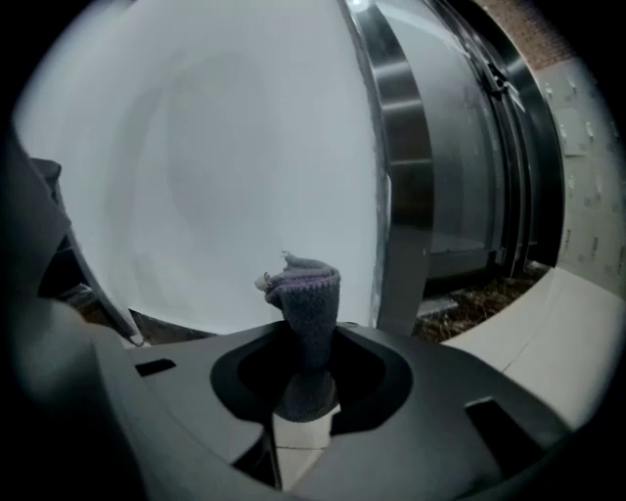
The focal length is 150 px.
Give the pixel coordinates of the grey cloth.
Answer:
(305, 299)

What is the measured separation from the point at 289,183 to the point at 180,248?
0.660 ft

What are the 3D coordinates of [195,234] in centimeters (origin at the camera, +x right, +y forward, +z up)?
(-17.7, 18.4, 1.5)

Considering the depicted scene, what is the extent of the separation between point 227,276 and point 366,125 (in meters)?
0.290

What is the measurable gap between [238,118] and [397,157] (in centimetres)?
21.5

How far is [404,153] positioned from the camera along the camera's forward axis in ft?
0.489

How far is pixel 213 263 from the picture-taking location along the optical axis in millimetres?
196

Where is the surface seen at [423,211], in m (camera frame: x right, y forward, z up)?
(0.144, 0.165, 0.043)

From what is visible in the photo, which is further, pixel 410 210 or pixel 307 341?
pixel 410 210

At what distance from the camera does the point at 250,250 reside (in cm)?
19.1

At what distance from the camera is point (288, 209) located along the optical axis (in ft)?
0.598

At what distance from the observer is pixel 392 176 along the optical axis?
0.155 m

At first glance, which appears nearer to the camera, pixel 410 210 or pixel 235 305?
pixel 410 210

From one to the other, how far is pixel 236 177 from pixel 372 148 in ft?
0.597

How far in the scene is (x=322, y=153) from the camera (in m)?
0.168

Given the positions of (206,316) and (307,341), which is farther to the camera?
(206,316)

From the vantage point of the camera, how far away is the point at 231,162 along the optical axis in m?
0.164

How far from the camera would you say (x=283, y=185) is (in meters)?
0.175
